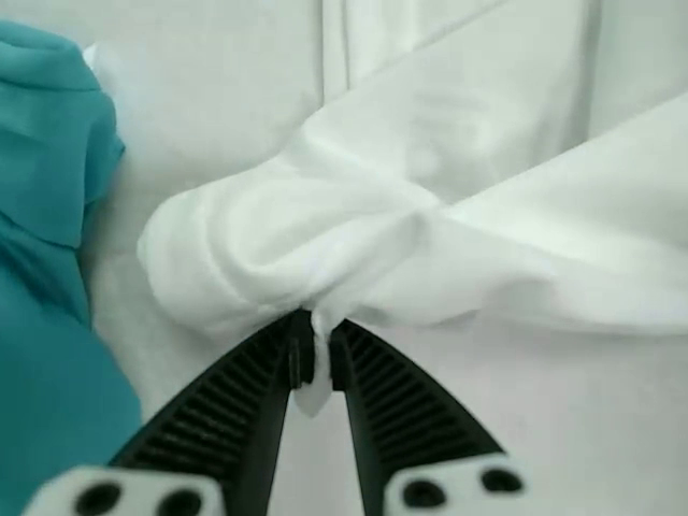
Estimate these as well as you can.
> Is the teal shirt seen at 48,238 nearer to the point the photo was taken from than the surface at 91,436? Reply YES or NO.
YES
> 27 centimetres: is the surface at 661,300 farther than that from the camera? Reply YES or NO.
NO
> I need to know if the surface at 608,272 is closer than 30 centimetres to the camera. Reply YES or NO.
YES
> What distance is the surface at 275,338 from the camera at? A rough figure will do. Spell it out.
Twelve centimetres
> whats closer to the camera the surface at 281,495 or the surface at 405,146
The surface at 405,146
> Depth estimate for the surface at 315,204, please. A rough figure will do. Spell it out.
Fourteen centimetres
